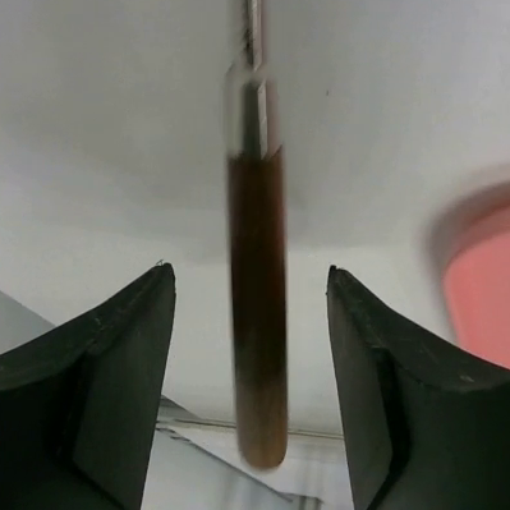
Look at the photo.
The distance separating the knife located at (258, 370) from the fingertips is 42 millimeters.
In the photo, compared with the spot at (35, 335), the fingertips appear higher.
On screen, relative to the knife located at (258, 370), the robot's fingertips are higher.
